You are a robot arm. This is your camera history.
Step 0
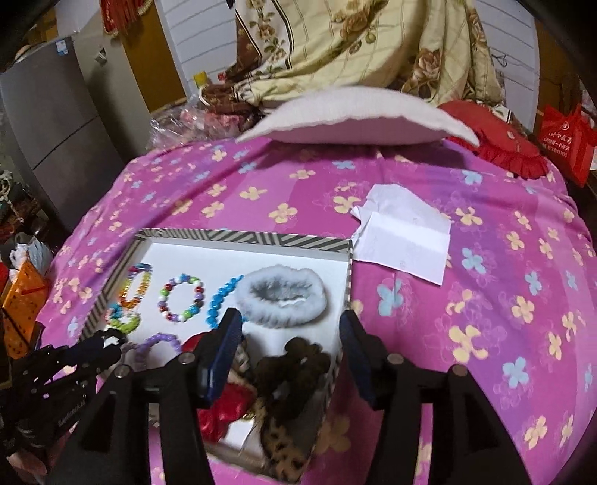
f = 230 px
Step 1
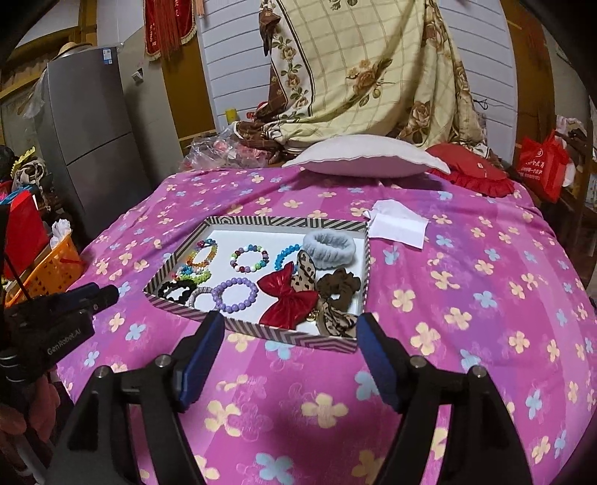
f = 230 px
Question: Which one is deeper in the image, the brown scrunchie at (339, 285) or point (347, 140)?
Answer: point (347, 140)

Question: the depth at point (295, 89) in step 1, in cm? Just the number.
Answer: 88.0

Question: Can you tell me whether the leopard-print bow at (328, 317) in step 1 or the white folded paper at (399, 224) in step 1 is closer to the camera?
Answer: leopard-print bow

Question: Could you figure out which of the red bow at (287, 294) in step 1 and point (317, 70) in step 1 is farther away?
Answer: point (317, 70) in step 1

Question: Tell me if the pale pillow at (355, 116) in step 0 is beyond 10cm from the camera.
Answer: yep

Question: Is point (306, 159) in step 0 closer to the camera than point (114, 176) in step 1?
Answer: yep

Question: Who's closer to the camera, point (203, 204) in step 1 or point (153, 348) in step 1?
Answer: point (153, 348) in step 1

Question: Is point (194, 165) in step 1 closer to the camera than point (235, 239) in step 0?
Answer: nope

